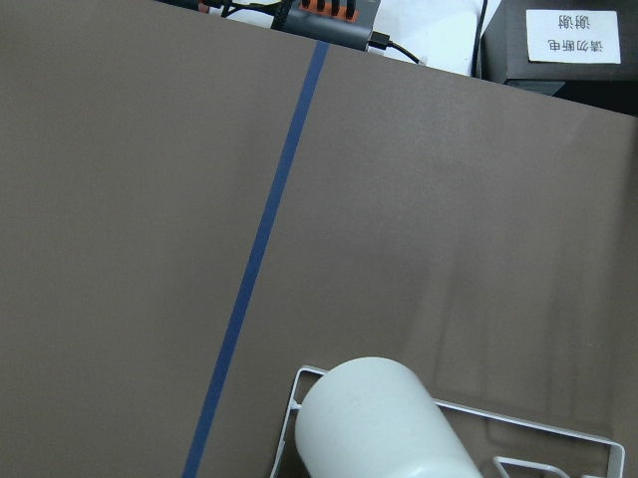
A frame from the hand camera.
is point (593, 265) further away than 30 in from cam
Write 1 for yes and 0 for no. 0
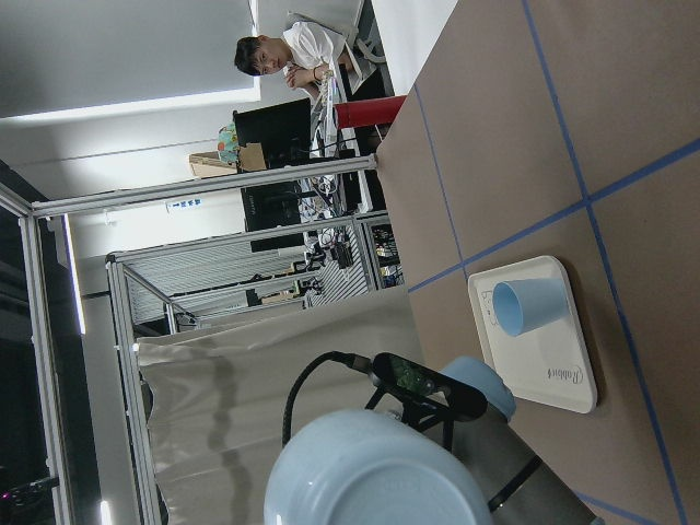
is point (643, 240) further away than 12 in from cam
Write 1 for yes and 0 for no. 1
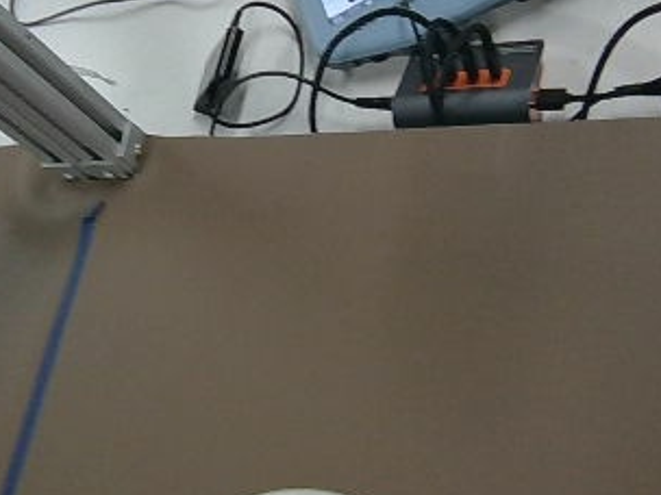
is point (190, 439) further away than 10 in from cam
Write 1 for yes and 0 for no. 1
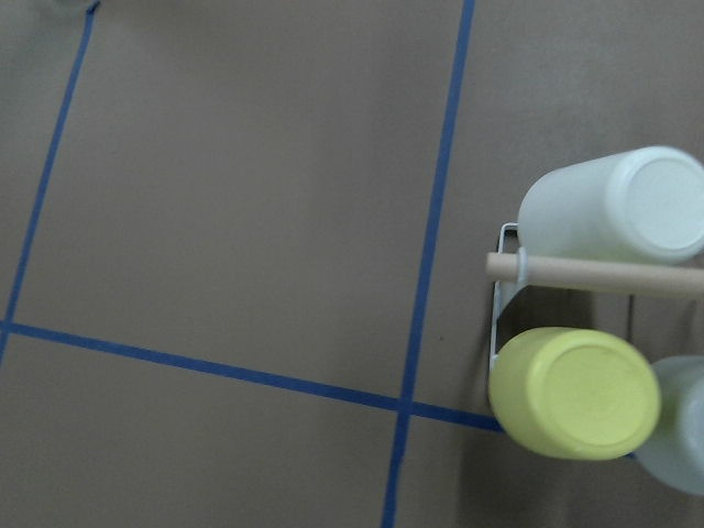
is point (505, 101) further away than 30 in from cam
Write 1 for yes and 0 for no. 0
